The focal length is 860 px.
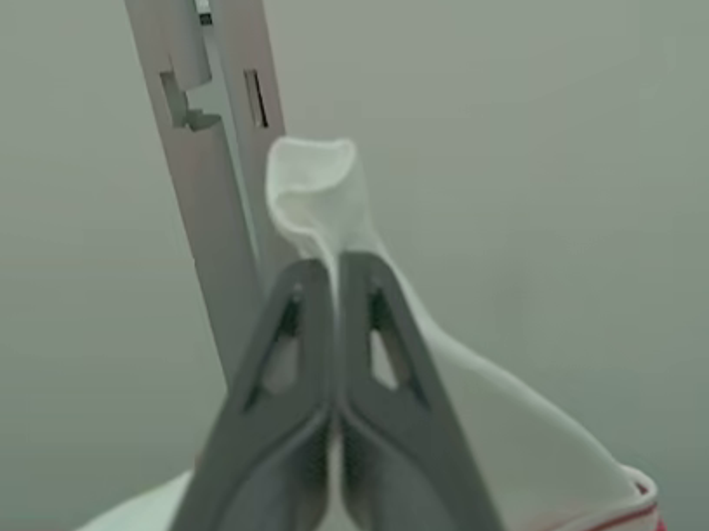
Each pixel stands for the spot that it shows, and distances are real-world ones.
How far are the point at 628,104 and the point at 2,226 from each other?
397 mm

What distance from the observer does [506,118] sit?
18.74 inches

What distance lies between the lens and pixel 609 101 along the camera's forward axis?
464 mm

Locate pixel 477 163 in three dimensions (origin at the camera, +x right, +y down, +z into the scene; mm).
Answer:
(71, -58, 492)

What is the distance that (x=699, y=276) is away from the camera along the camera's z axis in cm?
51.4

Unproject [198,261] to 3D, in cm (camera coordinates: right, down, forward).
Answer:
(-10.0, -0.3, 55.4)

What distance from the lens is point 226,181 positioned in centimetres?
51.9

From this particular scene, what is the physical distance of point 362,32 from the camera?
0.460 m

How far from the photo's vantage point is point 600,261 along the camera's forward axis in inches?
20.32

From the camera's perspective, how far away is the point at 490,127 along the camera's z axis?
0.479m

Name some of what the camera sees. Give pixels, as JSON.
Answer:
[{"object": "garment", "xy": [506, 457]}]

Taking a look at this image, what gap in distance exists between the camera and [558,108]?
0.470 m

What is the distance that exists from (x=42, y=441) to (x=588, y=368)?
405mm
